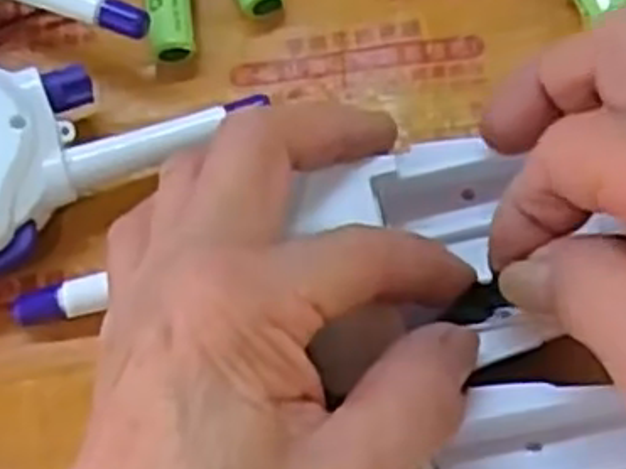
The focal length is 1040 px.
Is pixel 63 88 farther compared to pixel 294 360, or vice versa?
pixel 63 88

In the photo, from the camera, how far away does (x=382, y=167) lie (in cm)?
28.3

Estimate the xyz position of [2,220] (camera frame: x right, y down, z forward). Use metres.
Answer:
(-0.086, -0.004, 0.286)

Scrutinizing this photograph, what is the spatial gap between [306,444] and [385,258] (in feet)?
0.169

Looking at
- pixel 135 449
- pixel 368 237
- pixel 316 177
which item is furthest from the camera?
pixel 316 177

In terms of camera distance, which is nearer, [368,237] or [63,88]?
[368,237]

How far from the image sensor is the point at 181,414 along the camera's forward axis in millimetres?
214

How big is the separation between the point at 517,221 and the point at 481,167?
3.8 cm

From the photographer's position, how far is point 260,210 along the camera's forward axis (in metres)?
0.255

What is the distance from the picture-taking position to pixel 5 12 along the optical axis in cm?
34.0

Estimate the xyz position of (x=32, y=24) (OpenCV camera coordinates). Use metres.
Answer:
(-0.092, -0.069, 0.338)

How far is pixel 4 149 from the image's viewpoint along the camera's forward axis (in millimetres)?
287

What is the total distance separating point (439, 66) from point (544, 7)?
0.134 feet

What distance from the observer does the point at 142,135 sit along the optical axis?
1.012 ft

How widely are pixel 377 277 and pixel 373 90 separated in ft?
0.320

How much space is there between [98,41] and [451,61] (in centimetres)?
11.5

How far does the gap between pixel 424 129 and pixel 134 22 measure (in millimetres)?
93

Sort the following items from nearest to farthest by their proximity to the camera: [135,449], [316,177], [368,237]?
1. [135,449]
2. [368,237]
3. [316,177]

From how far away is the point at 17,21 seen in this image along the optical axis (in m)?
0.339

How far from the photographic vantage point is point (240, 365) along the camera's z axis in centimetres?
21.7

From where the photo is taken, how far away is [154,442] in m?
0.217

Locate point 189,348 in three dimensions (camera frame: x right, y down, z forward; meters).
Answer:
(-0.026, 0.024, 0.217)

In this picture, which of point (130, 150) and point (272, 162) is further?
point (130, 150)
